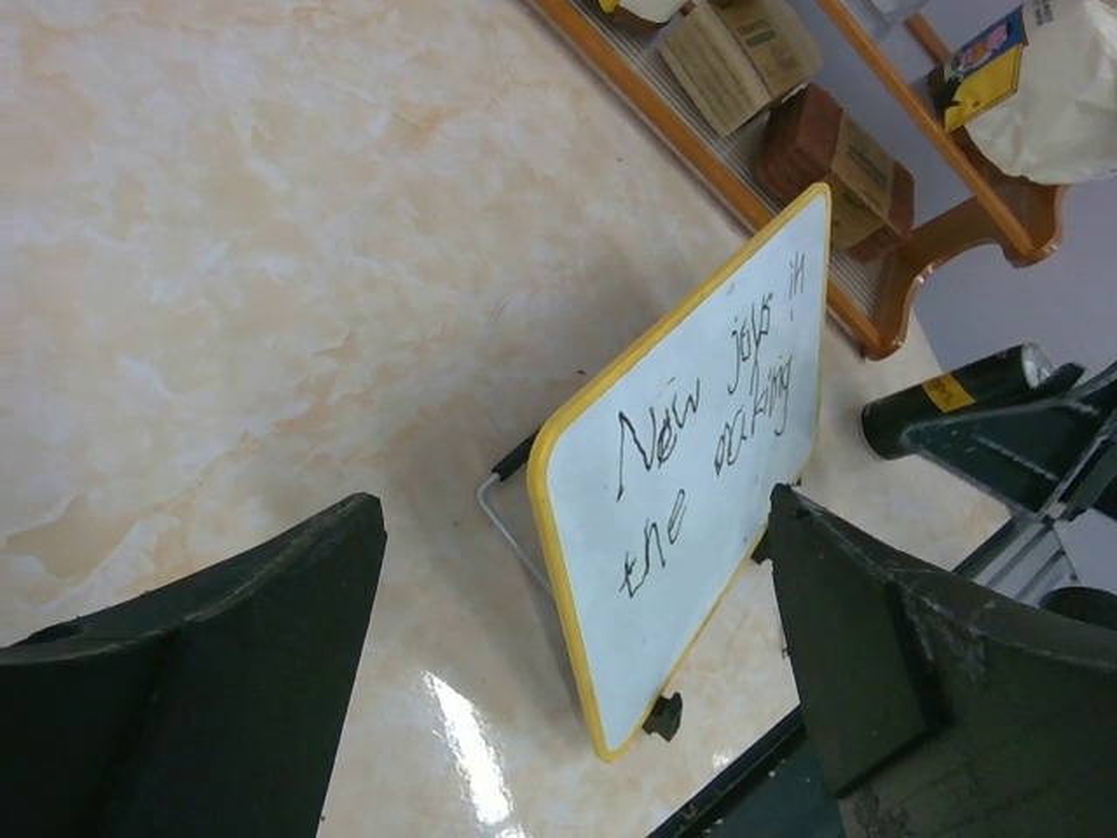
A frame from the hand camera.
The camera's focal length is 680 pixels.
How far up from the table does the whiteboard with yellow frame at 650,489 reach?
About 14.7 cm

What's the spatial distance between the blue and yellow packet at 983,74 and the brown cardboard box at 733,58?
About 19.1 cm

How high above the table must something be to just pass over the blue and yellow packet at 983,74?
About 22.0 cm

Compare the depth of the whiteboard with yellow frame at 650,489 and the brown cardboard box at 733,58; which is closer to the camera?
The whiteboard with yellow frame

